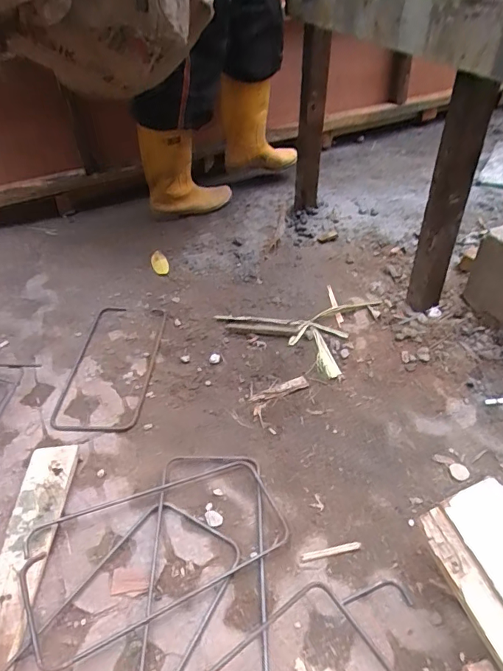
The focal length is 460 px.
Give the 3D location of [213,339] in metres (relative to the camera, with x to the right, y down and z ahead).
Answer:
(-0.084, 0.009, 1.023)

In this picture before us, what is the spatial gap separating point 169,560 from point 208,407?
0.28 m

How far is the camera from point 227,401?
89.5 centimetres

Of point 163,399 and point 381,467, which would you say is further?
point 163,399

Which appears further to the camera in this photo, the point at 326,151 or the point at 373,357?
the point at 326,151

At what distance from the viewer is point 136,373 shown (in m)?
0.96

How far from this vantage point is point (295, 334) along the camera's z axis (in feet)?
3.33

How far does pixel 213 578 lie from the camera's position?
65.2 cm

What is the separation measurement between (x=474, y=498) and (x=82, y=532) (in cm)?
55.7

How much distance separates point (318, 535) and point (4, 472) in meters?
0.54

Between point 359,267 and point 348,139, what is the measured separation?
2.463 ft

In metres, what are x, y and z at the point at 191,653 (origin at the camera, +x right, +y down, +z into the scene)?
(-0.075, 0.397, 0.587)

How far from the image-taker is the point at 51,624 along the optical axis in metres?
0.62

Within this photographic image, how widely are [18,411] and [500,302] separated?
98.3 cm

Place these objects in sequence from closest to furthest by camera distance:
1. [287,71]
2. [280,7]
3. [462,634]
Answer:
1. [462,634]
2. [280,7]
3. [287,71]

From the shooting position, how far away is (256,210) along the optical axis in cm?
144.3

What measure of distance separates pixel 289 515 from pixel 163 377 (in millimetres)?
385

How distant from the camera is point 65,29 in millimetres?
767

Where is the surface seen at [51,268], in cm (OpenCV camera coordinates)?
(-53.2, -18.0, 124.3)

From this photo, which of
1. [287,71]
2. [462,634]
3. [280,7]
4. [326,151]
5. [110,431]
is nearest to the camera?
[462,634]

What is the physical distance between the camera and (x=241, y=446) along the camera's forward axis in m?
0.81

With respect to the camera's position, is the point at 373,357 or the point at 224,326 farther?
the point at 224,326

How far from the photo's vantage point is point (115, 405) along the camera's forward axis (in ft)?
2.94
